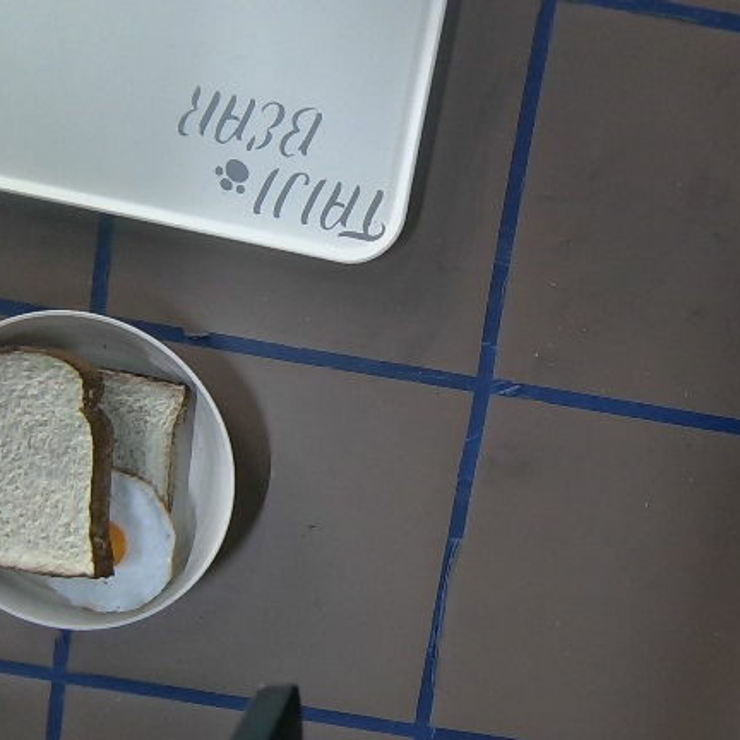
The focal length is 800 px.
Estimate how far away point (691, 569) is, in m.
0.52
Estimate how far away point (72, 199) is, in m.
0.48
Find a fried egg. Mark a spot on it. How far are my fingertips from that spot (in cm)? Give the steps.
Where the fingertips would meet: at (538, 698), depth ≈ 16.0 cm
Fried egg: at (143, 535), depth ≈ 49.4 cm
Ahead = object depth - fingertip depth = 49.4 - 16.0 = 33.4 cm
Right of the fingertips ≈ -22.1 cm
Down from the fingertips ≈ 1.9 cm
Straight-line distance = sqrt(ahead^2 + right^2 + down^2) = sqrt(33.4^2 + (-22.1)^2 + 1.9^2) = 40.1 cm
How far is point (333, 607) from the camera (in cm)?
52.8
